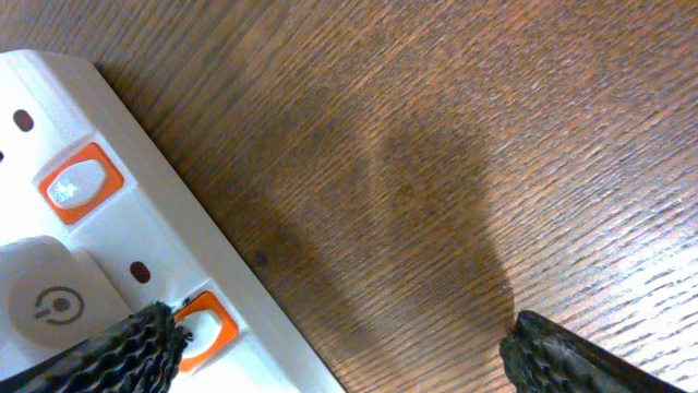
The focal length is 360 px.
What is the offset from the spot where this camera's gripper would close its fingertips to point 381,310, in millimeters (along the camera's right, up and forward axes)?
(11, -2, 18)

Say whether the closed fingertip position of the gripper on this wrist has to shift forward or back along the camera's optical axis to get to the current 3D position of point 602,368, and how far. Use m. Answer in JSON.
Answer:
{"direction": "back", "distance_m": 0.032}

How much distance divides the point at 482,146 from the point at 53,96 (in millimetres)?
123

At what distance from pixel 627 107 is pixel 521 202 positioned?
33 mm

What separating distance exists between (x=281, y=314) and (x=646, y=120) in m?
0.115

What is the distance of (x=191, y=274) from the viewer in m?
0.101

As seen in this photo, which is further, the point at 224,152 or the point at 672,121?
the point at 224,152

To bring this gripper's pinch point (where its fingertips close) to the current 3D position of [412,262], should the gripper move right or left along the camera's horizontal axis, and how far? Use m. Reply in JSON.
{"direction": "right", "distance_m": 0.021}

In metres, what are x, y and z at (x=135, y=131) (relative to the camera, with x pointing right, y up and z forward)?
(-0.069, 0.021, 0.115)

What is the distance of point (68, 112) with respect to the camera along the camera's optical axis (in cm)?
10.2

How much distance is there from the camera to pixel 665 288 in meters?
0.091

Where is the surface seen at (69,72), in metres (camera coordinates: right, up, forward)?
(-0.085, 0.038, 0.108)

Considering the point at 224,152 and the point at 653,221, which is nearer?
the point at 653,221

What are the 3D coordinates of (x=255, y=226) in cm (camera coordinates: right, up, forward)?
(-3.0, -1.1, 11.9)

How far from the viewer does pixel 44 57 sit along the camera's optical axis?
4.11 inches

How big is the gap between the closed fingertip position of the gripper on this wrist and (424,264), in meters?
0.030

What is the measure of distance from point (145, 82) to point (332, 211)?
7.8 cm

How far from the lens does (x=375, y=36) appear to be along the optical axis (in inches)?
3.87

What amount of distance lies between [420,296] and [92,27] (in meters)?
0.143

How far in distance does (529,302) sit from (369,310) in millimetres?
47

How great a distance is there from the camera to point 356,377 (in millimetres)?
120

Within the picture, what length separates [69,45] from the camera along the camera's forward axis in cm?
12.5

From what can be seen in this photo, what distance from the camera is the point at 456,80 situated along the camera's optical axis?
95 millimetres

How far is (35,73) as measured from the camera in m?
0.102
